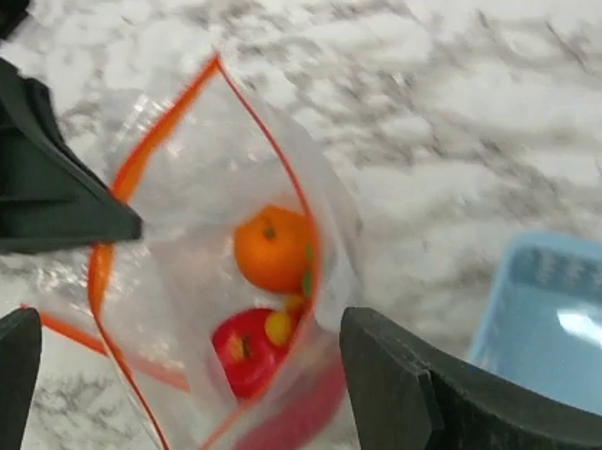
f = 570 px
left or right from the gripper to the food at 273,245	Right.
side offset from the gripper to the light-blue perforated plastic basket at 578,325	255 mm right.
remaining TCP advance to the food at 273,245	185 mm.
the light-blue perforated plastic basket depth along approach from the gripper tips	119 mm.
